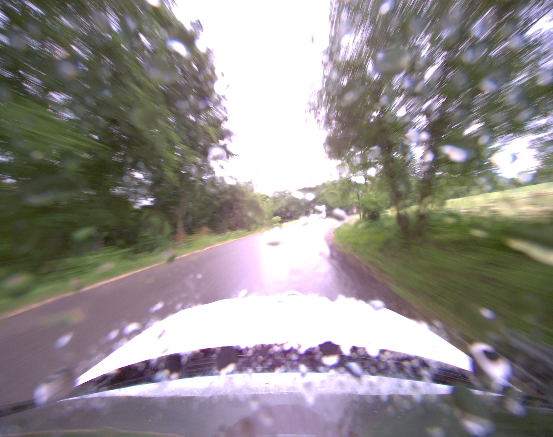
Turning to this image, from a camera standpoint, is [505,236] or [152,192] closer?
[505,236]

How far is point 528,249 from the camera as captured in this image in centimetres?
498

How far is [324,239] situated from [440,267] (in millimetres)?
8733

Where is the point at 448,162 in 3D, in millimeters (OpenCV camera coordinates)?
(6555, -2114, 8086)

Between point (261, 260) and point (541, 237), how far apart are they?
743 centimetres

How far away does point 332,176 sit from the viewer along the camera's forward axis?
785 inches

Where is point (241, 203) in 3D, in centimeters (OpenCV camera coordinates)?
(-473, -165, 2509)

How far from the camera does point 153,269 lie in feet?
20.7

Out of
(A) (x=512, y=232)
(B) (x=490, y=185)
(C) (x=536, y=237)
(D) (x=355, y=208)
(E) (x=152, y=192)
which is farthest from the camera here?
(D) (x=355, y=208)

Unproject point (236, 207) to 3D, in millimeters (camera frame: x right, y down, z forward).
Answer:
(-5366, -1151, 25469)

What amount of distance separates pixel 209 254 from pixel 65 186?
9.81m

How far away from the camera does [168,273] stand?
18.5 ft

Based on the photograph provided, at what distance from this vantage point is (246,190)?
2726 centimetres

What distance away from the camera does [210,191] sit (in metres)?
23.7

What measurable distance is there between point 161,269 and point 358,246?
8020 millimetres

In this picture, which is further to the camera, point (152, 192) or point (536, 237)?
point (152, 192)

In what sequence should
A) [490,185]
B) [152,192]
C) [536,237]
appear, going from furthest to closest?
[152,192], [490,185], [536,237]

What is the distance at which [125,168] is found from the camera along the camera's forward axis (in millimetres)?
13085

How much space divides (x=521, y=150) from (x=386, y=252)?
197 inches

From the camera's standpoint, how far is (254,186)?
33.6m

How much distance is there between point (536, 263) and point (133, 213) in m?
21.8

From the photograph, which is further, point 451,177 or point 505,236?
point 451,177

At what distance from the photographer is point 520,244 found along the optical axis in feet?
16.9
